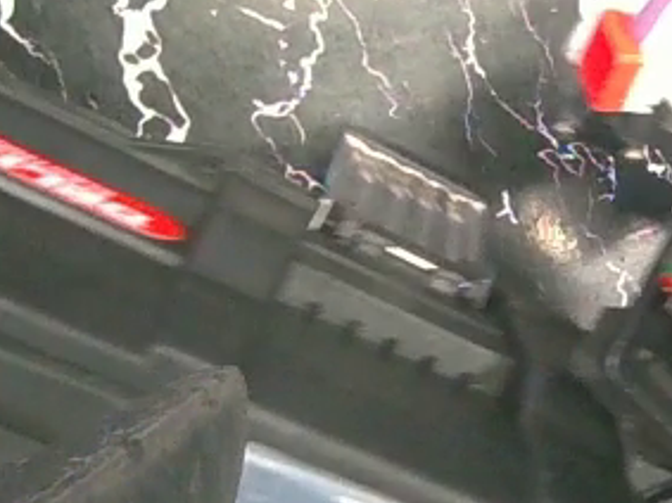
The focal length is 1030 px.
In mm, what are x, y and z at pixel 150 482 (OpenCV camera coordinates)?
(-20, 26, 123)

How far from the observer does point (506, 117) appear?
17.23 inches

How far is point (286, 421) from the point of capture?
234 millimetres

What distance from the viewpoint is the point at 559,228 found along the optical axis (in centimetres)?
44.8

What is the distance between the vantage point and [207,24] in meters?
0.429

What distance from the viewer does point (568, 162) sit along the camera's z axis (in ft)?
1.448

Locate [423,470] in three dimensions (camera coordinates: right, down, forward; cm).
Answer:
(2.1, 5.1, 24.1)

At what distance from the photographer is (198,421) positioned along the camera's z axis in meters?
0.137

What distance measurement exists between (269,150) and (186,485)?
314 mm

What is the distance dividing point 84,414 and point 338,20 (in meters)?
0.237

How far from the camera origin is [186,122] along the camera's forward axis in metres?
0.437

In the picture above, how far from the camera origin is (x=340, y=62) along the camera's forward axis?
432mm

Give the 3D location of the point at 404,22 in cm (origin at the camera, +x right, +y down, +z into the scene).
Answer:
(3.0, -9.4, 42.9)

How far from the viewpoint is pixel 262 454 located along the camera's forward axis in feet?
0.767
